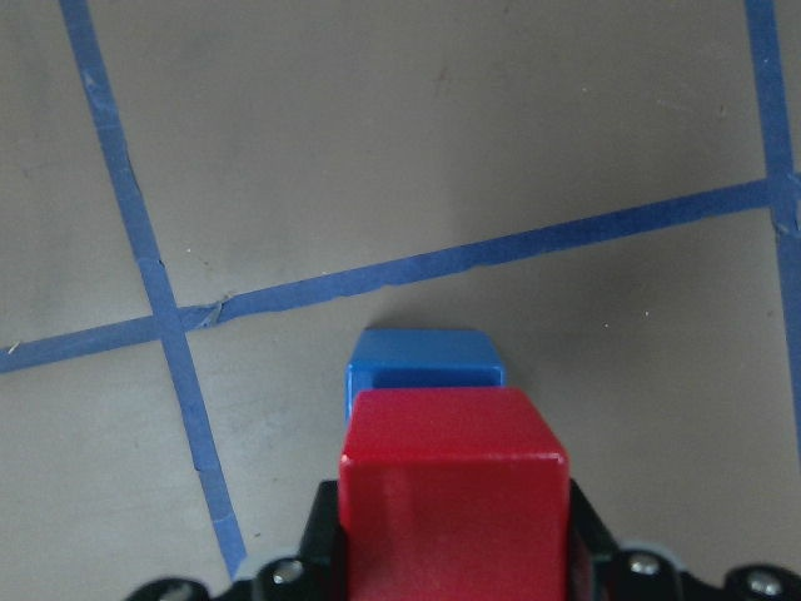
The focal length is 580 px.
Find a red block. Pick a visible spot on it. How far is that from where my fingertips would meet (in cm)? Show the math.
Where the fingertips would meet: at (445, 510), depth ≈ 16.0 cm
Red block: at (454, 481), depth ≈ 12.8 cm
Ahead = object depth − fingertip depth = 12.8 − 16.0 = -3.2 cm
Right of the fingertips ≈ 0.0 cm
Down from the fingertips ≈ -1.8 cm
Total distance = √(ahead² + right² + down²) = √((-3.2)² + 0.0² + (-1.8)²) = 3.7 cm
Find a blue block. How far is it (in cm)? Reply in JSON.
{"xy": [391, 357], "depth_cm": 18.7}
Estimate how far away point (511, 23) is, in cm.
20.6
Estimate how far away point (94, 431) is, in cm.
23.6
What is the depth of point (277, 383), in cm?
23.1
